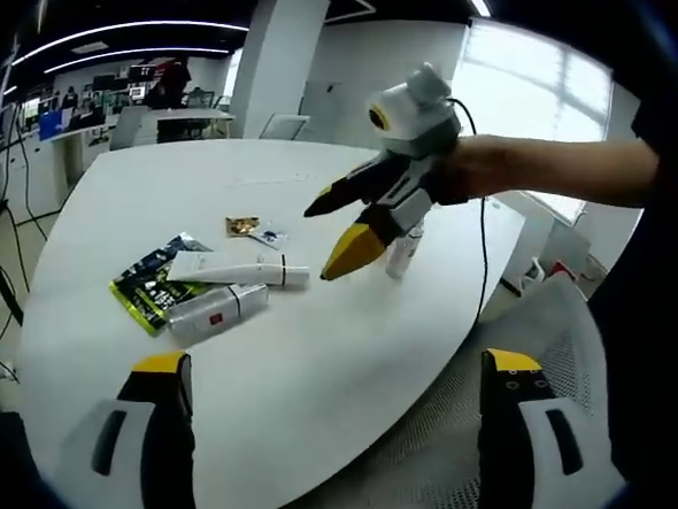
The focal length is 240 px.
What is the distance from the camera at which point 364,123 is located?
284.1cm

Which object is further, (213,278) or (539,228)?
(539,228)

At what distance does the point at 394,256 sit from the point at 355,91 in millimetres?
3252

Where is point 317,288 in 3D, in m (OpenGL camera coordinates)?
(-0.029, -0.047, -0.331)

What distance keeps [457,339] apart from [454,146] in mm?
258

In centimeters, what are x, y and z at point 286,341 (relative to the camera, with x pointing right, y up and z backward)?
(-5.6, -9.5, -24.8)

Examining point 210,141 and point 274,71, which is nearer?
point 210,141

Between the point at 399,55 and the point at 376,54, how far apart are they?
1.190ft

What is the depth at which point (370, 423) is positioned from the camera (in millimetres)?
189

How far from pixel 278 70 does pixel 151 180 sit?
2.688 meters

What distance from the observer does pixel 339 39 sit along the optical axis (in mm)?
2646

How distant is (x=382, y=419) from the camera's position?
19.3 cm

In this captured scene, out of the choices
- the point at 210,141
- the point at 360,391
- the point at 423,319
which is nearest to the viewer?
the point at 360,391

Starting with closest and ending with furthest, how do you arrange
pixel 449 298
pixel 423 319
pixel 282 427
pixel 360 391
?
1. pixel 282 427
2. pixel 360 391
3. pixel 423 319
4. pixel 449 298

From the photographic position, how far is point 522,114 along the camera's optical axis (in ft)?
5.174

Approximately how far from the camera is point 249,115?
240.6 cm

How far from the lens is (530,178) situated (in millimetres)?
170

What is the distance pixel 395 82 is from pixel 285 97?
55.10 inches

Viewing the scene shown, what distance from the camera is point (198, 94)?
2.738m

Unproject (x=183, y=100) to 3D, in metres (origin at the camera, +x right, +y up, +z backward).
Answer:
(-2.459, 2.393, -2.653)

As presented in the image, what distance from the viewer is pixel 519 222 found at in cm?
120.4

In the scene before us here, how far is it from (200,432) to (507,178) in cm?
35.7

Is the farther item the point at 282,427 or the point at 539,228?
the point at 539,228
